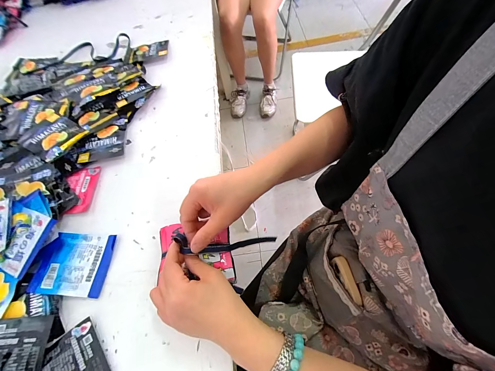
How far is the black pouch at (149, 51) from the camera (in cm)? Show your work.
Opposite edges: (129, 57), (168, 48)
Actual size ~ 9.6 cm
Size in the image = sqrt((168 - 129)**2 + (57 - 48)**2) = 40 px
Focal length ~ 230 px
Depth = focal length * actual size / size in the image = 230 * 9.6 / 40 = 55.2 cm
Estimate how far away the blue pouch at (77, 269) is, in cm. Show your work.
Opposite edges: (27, 292), (116, 235)
Actual size ~ 15.7 cm
Size in the image = sqrt((116 - 27)**2 + (292 - 235)**2) = 106 px
Depth = focal length * actual size / size in the image = 230 * 15.7 / 106 = 34.1 cm
